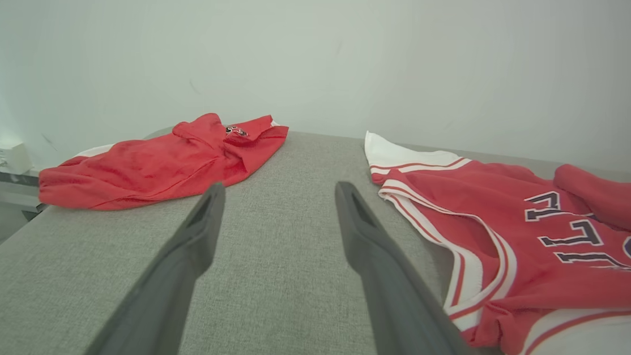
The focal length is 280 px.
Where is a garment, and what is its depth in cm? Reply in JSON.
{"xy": [136, 172], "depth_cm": 30.9}
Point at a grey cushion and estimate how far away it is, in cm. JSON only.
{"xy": [280, 320], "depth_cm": 19.7}
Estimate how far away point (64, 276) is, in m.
0.224
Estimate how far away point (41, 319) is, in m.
0.193
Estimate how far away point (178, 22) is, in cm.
58.3
